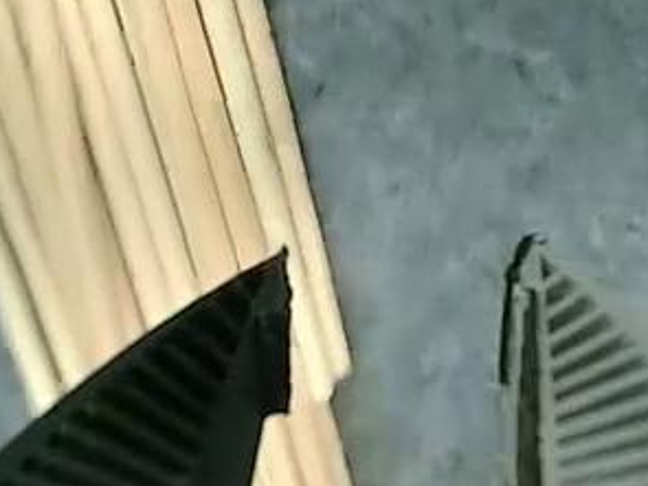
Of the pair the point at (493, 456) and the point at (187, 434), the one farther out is the point at (493, 456).
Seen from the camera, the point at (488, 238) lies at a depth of 17.5 centimetres.
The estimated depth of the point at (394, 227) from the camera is 17.8 centimetres.
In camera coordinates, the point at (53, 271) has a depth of 19.1 centimetres.
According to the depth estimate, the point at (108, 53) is 17.8 centimetres from the camera.
